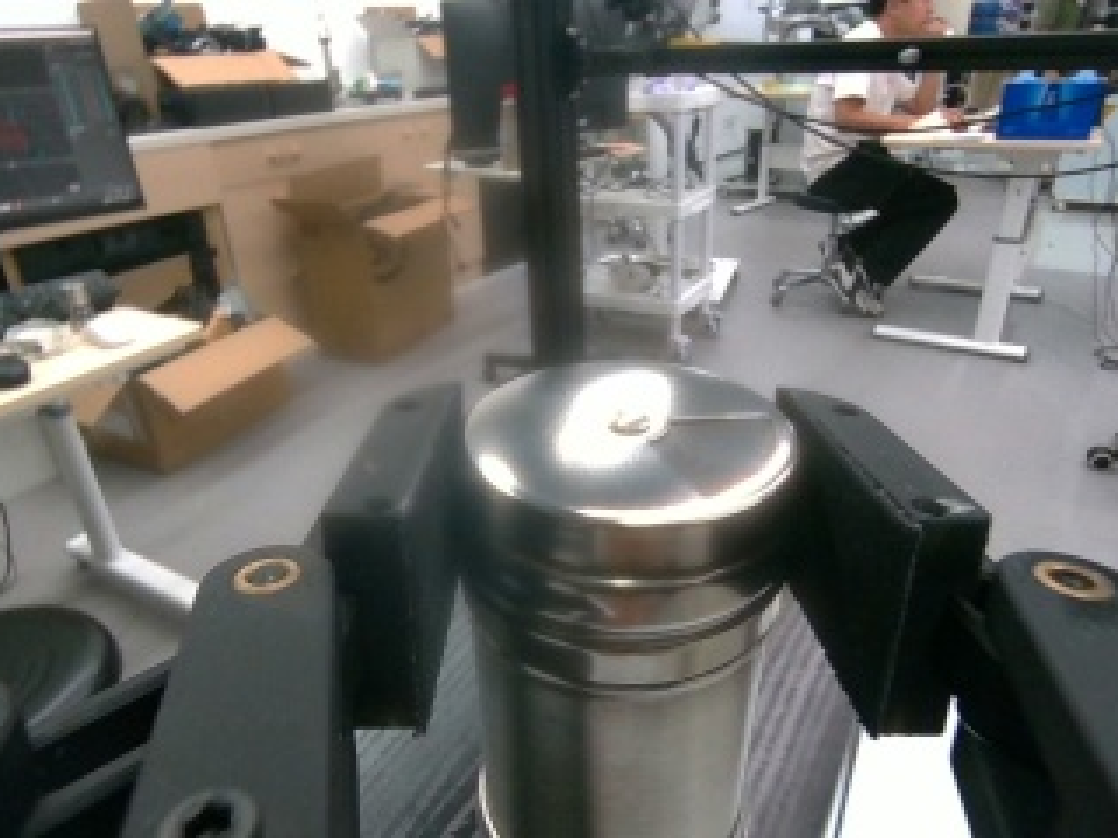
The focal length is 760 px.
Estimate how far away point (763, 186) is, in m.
4.81
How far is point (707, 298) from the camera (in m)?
2.86
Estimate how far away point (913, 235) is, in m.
2.85
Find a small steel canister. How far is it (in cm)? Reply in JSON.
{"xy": [630, 455], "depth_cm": 7.9}
